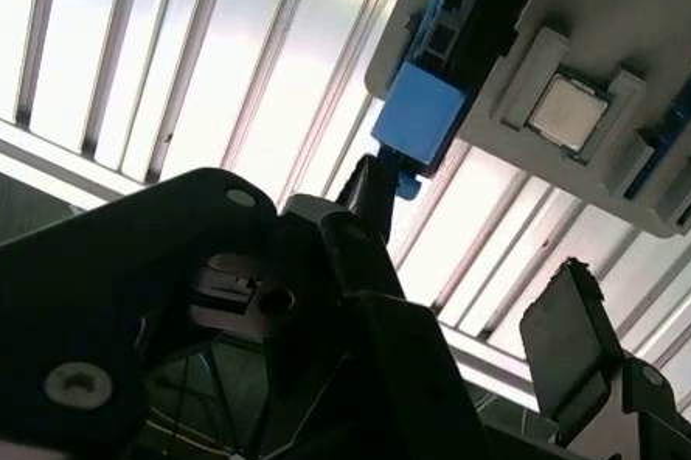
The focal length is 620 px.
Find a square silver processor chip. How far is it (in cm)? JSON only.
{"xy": [567, 114], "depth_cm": 33.1}
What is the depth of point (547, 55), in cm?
31.8
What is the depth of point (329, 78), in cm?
34.6
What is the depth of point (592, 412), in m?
0.120
